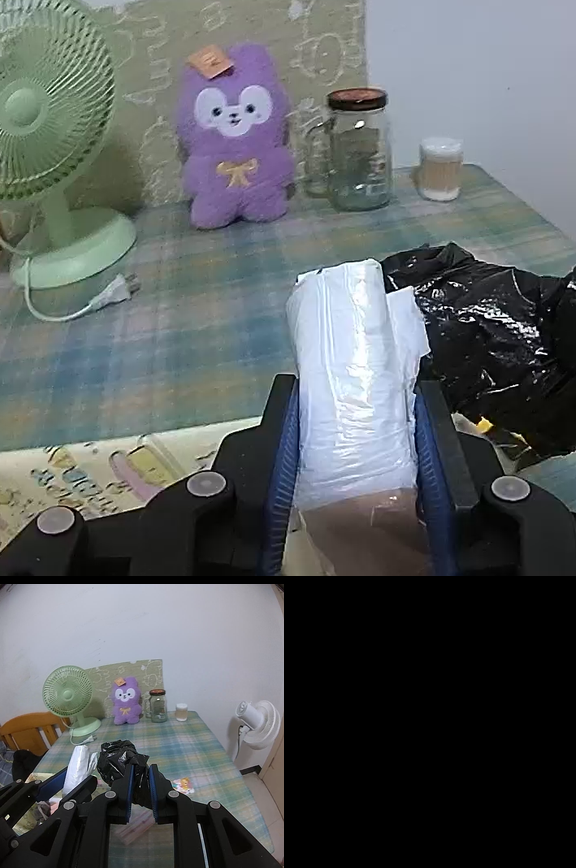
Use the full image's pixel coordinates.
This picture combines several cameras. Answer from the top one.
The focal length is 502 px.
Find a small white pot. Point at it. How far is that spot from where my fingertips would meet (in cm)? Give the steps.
Where the fingertips would meet: pixel (350, 393), depth ≈ 13.1 cm
Small white pot: pixel (441, 168), depth ≈ 61.7 cm
Ahead = object depth - fingertip depth = 61.7 - 13.1 = 48.6 cm
Right of the fingertips ≈ 11.5 cm
Down from the fingertips ≈ -15.2 cm
Distance = sqrt(ahead^2 + right^2 + down^2) = sqrt(48.6^2 + 11.5^2 + (-15.2)^2) = 52.2 cm
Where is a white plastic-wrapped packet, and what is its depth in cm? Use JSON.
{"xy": [351, 336], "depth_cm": 11.6}
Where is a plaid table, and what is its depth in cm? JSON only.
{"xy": [201, 279], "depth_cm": 49.9}
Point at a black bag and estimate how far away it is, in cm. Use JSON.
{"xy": [489, 336], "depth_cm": 12.9}
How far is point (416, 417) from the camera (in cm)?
11.1
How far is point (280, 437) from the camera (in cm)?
9.3
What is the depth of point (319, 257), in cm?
52.6
